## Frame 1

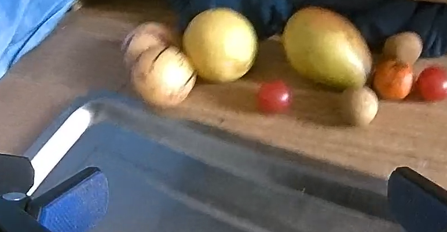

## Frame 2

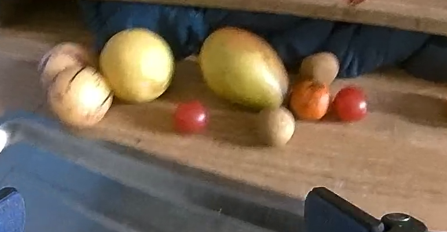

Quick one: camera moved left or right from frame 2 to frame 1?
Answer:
Left.
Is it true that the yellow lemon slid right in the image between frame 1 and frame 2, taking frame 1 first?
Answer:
No.
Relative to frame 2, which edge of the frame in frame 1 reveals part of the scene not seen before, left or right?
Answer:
Left.
